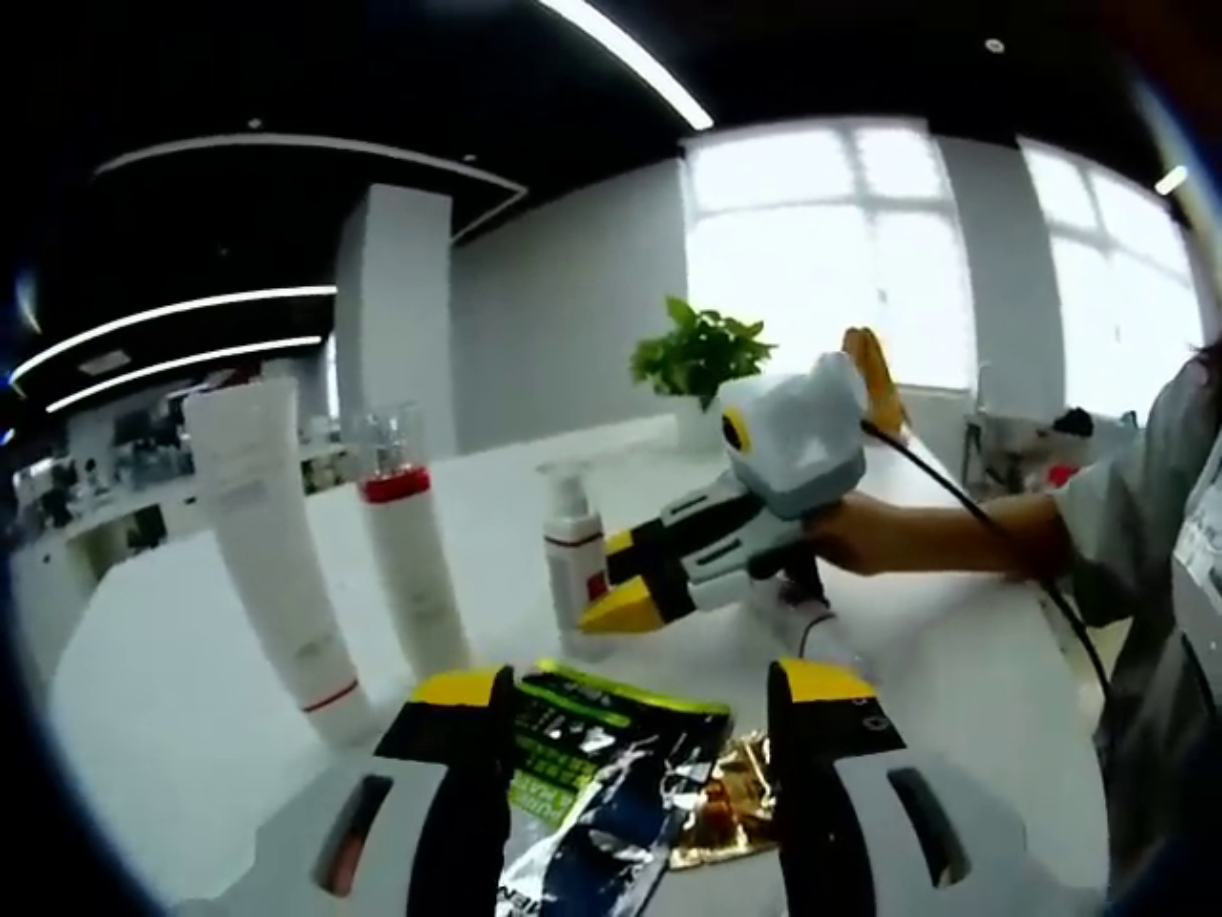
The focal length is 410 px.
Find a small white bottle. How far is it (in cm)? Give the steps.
Pixel: (575, 545)
Edge pixels: (548, 564), (603, 560)
Size in the image = √((603 − 548)² + (564 − 560)²) = 55 px
True size ≈ 3.2 cm
Distance = focal length × true size ÷ size in the image = 410 × 3.2 ÷ 55 = 23.9 cm
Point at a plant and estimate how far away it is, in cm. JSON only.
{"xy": [711, 348], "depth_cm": 92.9}
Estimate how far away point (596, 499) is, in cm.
60.3
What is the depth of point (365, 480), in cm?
18.3
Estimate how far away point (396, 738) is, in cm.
6.4
